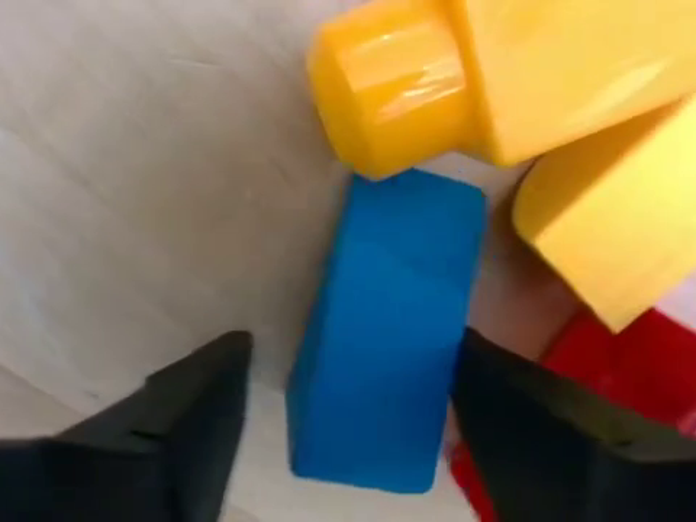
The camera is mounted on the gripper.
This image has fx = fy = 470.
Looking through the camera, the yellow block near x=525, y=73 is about 0.06 m away.
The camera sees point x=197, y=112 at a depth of 0.09 m.
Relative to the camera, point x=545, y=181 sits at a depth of 0.09 m.
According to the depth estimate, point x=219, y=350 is 0.09 m from the camera.
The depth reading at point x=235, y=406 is 0.09 m.
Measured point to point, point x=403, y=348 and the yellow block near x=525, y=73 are 0.05 m apart.
